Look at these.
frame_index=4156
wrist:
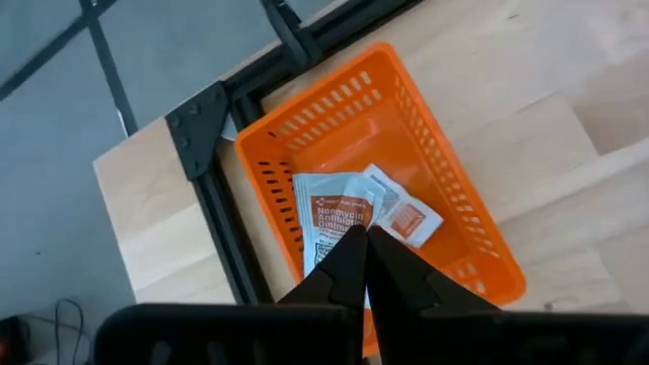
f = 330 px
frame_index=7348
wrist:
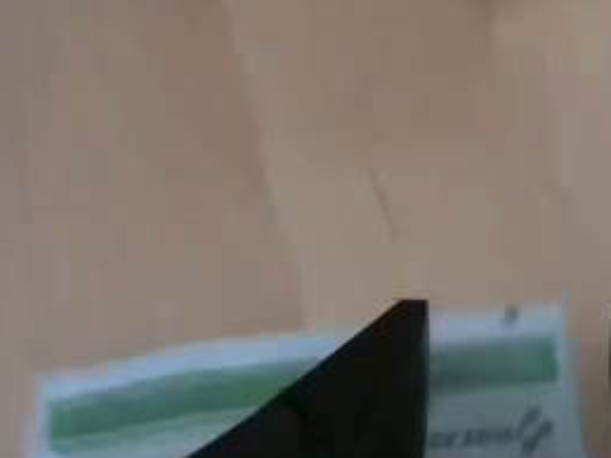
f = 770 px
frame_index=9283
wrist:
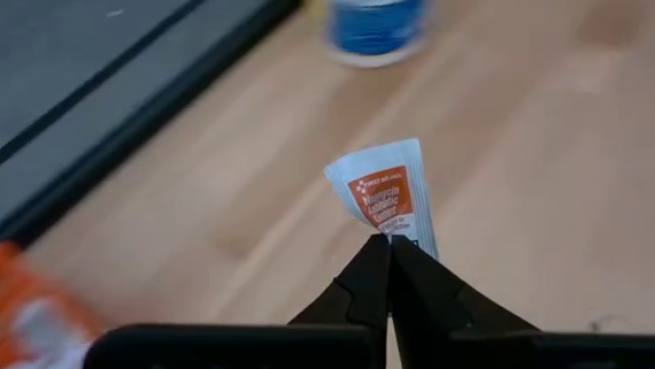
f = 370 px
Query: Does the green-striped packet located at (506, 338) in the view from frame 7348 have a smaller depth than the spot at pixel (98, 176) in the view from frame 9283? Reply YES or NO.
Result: YES
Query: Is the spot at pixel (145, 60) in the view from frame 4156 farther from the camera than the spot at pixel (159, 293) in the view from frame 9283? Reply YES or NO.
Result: YES
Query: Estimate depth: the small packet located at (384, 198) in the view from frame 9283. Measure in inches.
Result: 4.3 inches
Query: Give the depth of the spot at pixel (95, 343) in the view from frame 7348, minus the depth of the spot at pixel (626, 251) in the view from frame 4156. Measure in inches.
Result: -2.0 inches
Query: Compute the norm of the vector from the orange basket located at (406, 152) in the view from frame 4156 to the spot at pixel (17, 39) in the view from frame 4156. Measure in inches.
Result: 66.9 inches
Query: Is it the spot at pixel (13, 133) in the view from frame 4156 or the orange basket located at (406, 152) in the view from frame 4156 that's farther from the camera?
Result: the spot at pixel (13, 133) in the view from frame 4156
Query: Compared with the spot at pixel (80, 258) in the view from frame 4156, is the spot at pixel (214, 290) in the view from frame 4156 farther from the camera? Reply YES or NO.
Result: NO
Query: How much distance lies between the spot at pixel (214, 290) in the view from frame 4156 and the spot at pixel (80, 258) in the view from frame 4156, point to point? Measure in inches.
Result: 45.5 inches
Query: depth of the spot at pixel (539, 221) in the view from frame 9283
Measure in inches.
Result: 10.6 inches
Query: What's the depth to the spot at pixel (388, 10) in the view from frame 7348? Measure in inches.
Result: 6.0 inches
